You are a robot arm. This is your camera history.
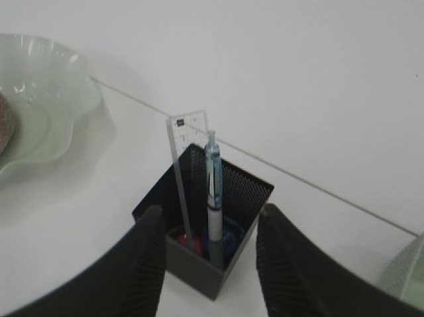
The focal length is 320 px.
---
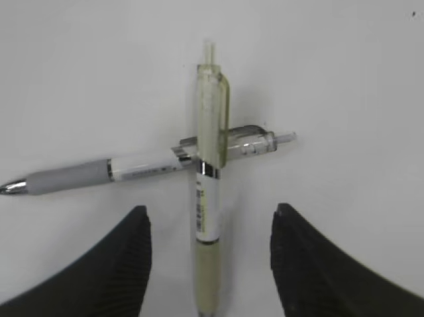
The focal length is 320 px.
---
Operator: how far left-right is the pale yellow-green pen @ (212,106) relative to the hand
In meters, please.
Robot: right 0.002 m
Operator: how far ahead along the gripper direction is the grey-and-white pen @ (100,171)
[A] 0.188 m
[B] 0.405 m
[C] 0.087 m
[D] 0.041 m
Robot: [D]
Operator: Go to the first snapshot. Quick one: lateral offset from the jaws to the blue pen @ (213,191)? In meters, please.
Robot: right 0.004 m
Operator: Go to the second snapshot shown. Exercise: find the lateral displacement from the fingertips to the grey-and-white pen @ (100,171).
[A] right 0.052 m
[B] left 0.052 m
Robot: [B]
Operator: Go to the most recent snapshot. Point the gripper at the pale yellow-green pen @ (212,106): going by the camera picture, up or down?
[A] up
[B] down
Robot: [A]
